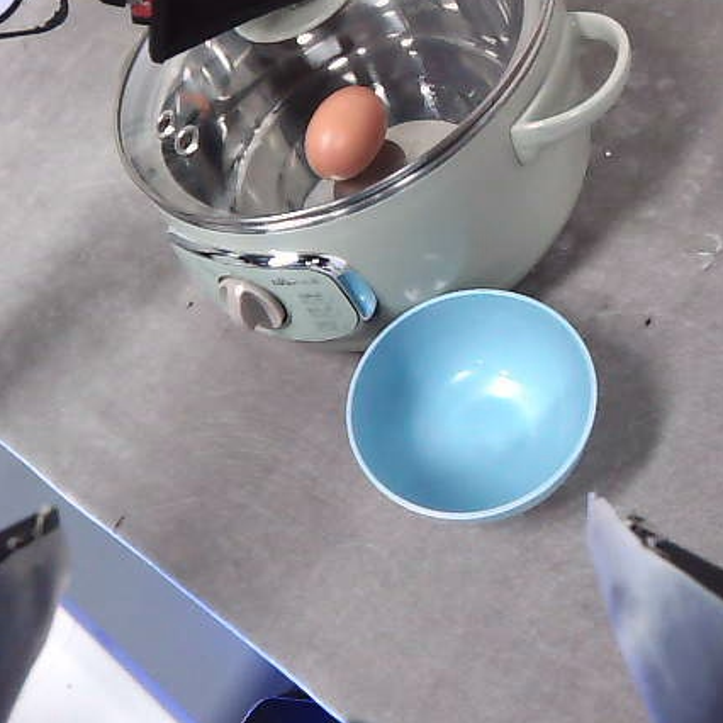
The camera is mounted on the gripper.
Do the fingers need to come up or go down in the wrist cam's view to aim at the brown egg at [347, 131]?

The answer is up.

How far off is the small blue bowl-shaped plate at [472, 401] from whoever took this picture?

It's 41.4cm away.

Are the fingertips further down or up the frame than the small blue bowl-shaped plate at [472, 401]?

In the frame, the fingertips appear further down.

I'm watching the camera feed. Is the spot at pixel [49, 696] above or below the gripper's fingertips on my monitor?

In the 2D image, the spot at pixel [49, 696] is below the gripper's fingertips.

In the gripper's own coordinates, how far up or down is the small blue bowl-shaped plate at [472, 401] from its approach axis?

You'd move 8.8cm down.

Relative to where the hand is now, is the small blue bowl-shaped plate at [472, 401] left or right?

Right!

